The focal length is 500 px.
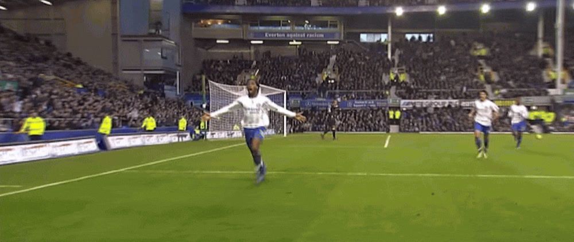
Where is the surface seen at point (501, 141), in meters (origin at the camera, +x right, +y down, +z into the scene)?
(12.38, 1.18, 28.83)

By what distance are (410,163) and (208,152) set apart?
8898mm

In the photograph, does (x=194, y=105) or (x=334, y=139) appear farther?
(x=194, y=105)

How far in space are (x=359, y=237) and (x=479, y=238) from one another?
4.68 feet

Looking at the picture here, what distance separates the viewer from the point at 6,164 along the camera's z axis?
642 inches

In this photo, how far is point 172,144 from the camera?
28422 millimetres

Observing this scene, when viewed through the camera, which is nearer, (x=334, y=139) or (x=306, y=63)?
(x=334, y=139)

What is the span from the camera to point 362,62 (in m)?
55.3

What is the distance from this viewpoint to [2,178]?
1253 centimetres

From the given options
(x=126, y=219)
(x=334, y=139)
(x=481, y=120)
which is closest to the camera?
(x=126, y=219)

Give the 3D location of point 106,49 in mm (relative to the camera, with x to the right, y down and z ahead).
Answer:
(-16272, -6493, 45000)

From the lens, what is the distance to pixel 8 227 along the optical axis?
6719 millimetres

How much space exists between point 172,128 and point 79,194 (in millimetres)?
26987

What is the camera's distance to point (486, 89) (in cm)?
5031

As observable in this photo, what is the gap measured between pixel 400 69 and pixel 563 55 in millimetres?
17555

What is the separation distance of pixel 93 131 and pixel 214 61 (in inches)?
1201

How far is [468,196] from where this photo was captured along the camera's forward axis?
29.1 ft

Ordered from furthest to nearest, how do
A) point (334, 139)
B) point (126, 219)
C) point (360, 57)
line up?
point (360, 57) > point (334, 139) > point (126, 219)

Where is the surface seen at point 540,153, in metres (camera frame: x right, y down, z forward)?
(9.58, 1.24, 18.83)

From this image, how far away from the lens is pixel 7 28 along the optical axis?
4266 cm

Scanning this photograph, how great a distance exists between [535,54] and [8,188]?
5637 centimetres

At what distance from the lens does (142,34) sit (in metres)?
43.6
